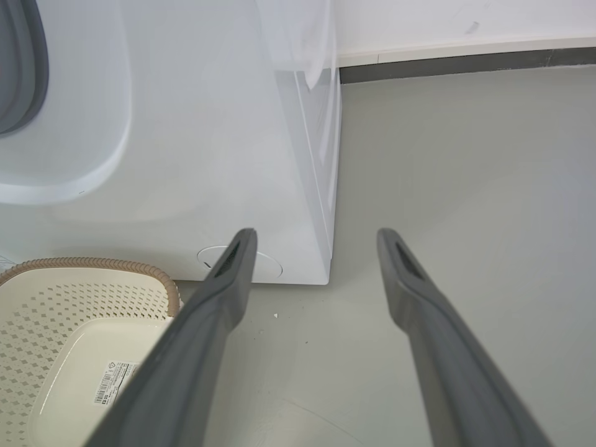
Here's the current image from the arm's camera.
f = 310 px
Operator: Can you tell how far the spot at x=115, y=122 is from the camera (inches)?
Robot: approximately 10.2 inches
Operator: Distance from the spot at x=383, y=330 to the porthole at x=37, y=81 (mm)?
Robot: approximately 454 millimetres
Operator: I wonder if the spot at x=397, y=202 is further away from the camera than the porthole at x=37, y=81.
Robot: yes
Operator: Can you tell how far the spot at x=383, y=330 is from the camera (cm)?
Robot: approximately 42.1 centimetres
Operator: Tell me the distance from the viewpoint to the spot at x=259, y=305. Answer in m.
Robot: approximately 0.481 metres
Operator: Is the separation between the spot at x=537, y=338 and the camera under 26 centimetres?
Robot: no
